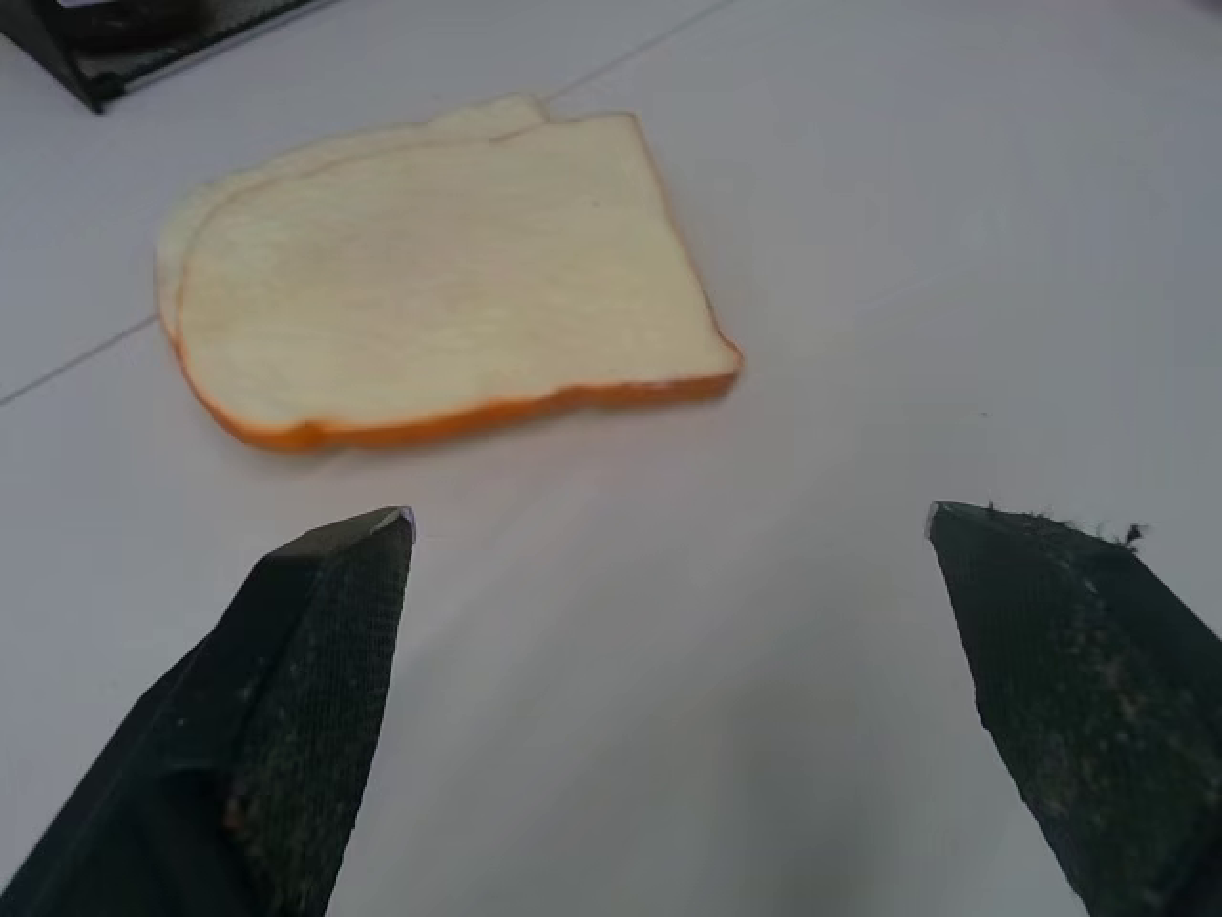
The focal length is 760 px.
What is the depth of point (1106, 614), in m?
0.067
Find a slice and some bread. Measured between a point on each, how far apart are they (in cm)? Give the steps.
Slice: at (503, 115), depth ≈ 26.0 cm
Bread: at (405, 295), depth ≈ 20.9 cm
Offset in the image plane ≈ 7.7 cm
Depth offset = 26.0 − 20.9 = 5.1 cm
Straight-line distance = √(offset in the image plane² + depth offset²) = √(7.7² + 5.1²) = 9.2 cm
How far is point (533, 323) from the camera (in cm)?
21.3
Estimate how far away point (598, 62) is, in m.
0.301
